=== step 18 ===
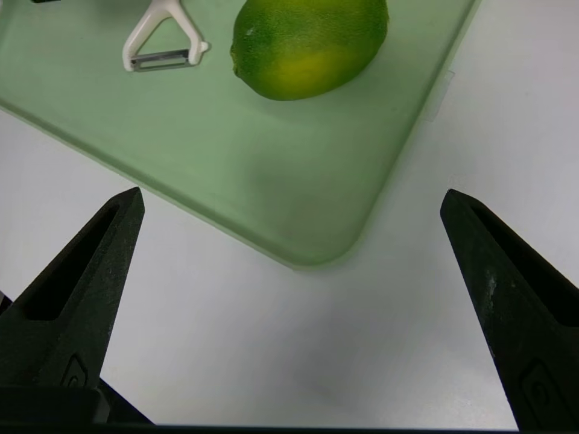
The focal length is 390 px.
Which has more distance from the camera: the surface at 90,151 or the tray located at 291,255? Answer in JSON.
{"value": "surface at 90,151"}
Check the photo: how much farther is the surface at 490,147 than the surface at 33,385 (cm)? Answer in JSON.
{"value_cm": 16.1}
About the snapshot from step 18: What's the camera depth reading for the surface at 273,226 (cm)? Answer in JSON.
{"value_cm": 24.9}
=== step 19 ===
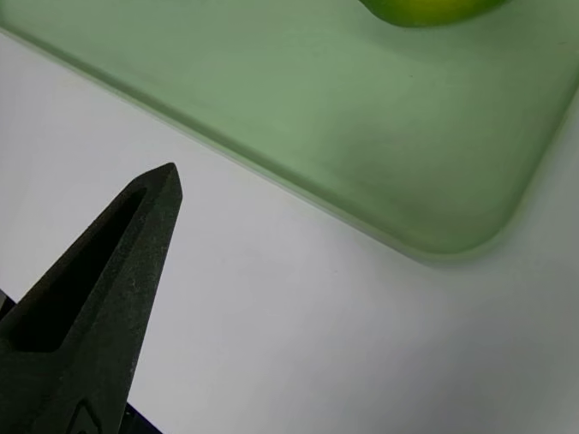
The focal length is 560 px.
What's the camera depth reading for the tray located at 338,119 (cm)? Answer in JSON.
{"value_cm": 26.7}
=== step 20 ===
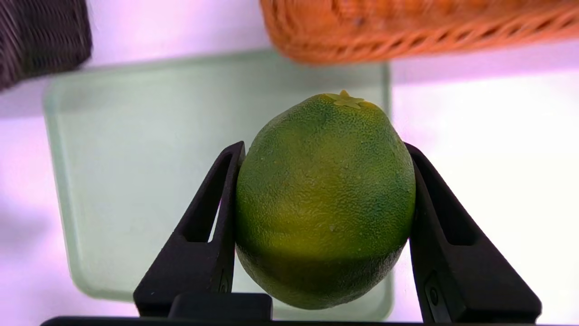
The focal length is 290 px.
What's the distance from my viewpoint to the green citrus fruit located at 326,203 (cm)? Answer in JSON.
{"value_cm": 8.3}
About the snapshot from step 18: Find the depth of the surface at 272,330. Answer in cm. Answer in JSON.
{"value_cm": 24.3}
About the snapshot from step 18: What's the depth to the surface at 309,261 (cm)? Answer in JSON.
{"value_cm": 24.0}
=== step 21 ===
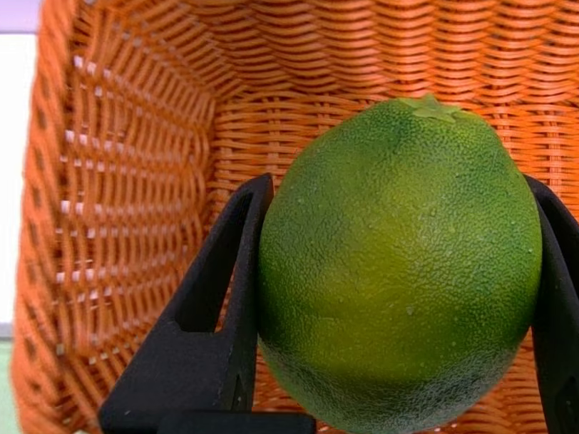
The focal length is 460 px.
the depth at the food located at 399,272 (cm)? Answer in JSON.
{"value_cm": 8.3}
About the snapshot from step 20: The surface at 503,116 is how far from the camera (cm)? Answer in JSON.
{"value_cm": 23.7}
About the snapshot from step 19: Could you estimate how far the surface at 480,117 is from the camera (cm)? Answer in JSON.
{"value_cm": 23.6}
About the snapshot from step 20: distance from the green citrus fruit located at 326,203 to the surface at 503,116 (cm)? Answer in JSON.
{"value_cm": 23.0}
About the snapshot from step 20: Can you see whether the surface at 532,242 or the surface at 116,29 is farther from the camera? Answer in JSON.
{"value": "surface at 116,29"}
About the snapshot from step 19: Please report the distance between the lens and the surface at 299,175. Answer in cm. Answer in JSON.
{"value_cm": 27.4}
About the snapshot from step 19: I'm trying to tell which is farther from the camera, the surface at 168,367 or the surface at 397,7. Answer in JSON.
{"value": "surface at 168,367"}
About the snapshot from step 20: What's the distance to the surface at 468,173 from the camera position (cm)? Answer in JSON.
{"value_cm": 24.9}
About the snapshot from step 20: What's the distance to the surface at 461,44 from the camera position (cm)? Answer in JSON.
{"value_cm": 16.3}
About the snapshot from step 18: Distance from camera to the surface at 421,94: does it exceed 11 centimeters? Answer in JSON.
{"value": true}
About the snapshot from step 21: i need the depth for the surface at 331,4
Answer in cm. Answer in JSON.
{"value_cm": 17.4}
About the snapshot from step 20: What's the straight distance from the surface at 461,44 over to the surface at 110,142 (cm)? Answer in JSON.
{"value_cm": 34.8}
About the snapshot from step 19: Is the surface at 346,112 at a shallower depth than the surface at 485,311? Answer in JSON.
{"value": false}
